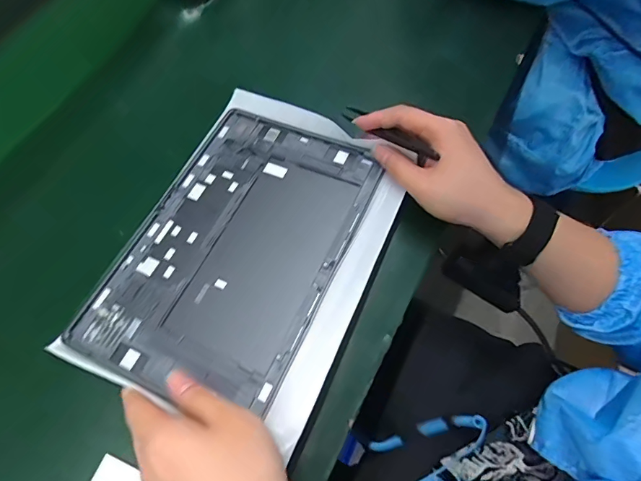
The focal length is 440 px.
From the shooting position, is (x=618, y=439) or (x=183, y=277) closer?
(x=618, y=439)

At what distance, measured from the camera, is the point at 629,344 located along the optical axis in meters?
0.368

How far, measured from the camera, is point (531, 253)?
359mm

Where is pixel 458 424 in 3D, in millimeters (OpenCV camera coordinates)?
(129, 173, 415)

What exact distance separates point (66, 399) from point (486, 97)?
743 millimetres

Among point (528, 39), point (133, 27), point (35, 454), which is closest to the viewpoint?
point (35, 454)

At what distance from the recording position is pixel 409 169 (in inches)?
14.34

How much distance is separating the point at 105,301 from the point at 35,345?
0.073 meters

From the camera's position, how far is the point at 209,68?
545 millimetres

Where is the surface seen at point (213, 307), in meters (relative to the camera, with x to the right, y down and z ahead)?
(-0.084, 0.052, 0.348)

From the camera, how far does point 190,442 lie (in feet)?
0.844

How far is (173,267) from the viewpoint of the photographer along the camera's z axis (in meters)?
0.366

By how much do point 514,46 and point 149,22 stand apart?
49.7 cm

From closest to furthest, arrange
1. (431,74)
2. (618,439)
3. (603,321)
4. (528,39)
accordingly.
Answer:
(618,439) → (603,321) → (528,39) → (431,74)

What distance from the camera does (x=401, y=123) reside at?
35.7cm

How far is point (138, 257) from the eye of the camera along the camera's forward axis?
1.224 ft

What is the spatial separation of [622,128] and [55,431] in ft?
2.553

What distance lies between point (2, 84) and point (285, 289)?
49.6 cm

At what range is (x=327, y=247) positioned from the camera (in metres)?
0.363

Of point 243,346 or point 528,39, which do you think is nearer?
point 243,346

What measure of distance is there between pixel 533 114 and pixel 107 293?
0.601 m

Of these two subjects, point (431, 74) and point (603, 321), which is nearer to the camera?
point (603, 321)

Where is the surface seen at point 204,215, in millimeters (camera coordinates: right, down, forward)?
(-101, -22, 388)
